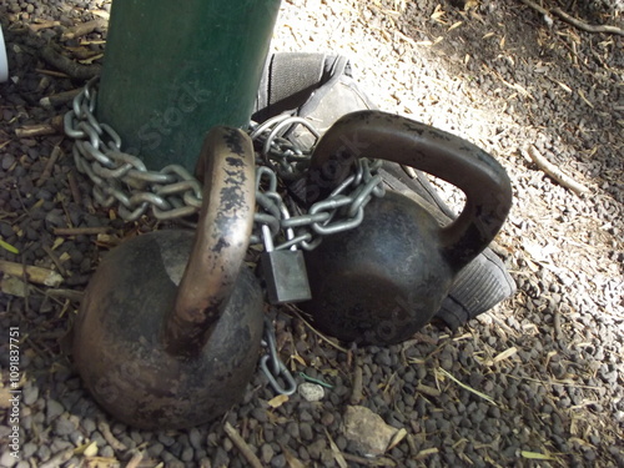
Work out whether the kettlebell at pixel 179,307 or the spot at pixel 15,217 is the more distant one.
The farther one is the spot at pixel 15,217.
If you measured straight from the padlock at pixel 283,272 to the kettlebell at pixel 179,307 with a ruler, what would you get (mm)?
They're about 133 mm apart.
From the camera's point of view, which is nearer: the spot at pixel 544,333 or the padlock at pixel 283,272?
The padlock at pixel 283,272.
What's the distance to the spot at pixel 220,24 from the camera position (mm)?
The spot at pixel 220,24 sits about 1036 mm away.
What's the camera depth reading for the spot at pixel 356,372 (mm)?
The depth is 1134 mm.
